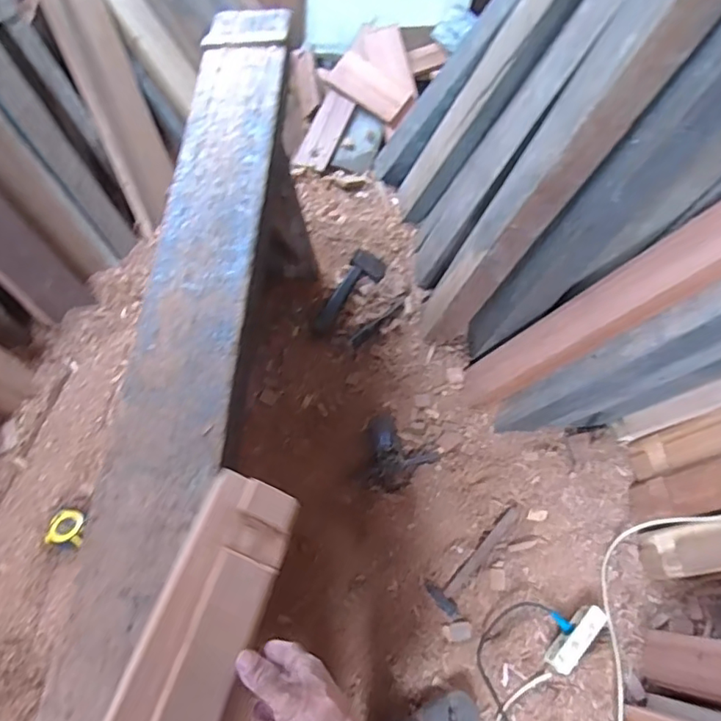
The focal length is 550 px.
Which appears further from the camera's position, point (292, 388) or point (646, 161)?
point (292, 388)

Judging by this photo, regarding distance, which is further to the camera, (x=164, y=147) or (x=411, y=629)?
(x=164, y=147)

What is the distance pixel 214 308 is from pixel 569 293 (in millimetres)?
770

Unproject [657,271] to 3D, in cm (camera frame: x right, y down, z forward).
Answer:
(56.8, -17.1, 106.0)

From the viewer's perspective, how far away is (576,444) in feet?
4.544

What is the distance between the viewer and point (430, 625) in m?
1.240

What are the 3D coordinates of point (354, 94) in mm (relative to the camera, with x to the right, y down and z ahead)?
(-18, -881, 1836)

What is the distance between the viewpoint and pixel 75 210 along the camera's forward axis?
4.374 feet

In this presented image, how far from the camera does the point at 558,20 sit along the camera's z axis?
1142 mm

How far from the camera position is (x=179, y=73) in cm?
161.7

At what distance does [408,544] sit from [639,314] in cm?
72.2

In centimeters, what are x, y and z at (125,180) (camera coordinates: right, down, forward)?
(-65.8, -50.5, 155.5)

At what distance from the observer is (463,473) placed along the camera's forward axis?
1370 millimetres

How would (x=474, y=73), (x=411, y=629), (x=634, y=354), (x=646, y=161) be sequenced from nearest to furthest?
(x=646, y=161)
(x=634, y=354)
(x=411, y=629)
(x=474, y=73)

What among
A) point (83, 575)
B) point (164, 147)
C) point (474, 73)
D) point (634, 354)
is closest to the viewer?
point (83, 575)

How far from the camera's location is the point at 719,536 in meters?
1.174

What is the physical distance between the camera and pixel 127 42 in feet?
5.027

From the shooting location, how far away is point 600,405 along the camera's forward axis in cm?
129.0

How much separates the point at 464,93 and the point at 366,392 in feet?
2.667

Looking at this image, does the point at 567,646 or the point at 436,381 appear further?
the point at 436,381

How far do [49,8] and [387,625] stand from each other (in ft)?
5.629

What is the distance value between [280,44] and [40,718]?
132.5 cm

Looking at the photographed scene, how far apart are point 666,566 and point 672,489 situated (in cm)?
17.4
